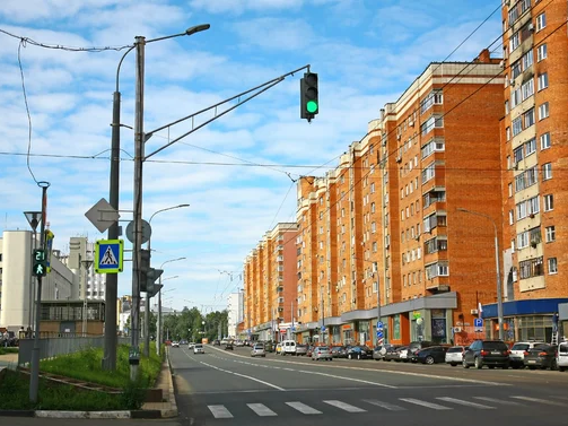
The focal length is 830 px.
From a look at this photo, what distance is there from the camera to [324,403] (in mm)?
19766

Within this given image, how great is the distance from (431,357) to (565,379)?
97.3 feet

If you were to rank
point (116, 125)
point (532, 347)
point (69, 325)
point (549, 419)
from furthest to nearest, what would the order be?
point (69, 325), point (532, 347), point (116, 125), point (549, 419)

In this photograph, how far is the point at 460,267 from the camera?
74.6 metres

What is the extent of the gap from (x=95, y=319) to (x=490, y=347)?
39.3 meters

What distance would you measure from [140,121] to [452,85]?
192ft

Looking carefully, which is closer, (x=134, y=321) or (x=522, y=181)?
(x=134, y=321)

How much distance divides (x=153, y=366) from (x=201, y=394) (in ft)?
30.0

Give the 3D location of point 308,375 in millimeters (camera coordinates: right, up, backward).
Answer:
(1056, -6905, -35174)

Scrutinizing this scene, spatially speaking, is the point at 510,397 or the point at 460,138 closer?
the point at 510,397

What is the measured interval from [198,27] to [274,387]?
13.3 m

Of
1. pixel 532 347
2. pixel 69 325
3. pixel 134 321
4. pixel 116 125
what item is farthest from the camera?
pixel 69 325

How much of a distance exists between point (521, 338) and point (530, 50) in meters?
20.7

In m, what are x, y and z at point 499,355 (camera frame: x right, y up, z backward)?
(12.09, -7.98, -46.24)

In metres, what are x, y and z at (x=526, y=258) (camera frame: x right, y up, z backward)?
(17.50, -3.26, -59.42)

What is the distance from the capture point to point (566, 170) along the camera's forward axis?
180ft

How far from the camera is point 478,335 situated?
243ft

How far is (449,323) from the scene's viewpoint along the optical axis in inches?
2961

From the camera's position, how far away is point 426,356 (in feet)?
200

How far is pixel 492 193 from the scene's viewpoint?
75.1 m

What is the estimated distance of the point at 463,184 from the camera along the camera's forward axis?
74.6 metres

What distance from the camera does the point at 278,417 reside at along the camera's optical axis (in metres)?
16.5

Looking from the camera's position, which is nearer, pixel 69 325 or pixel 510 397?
pixel 510 397
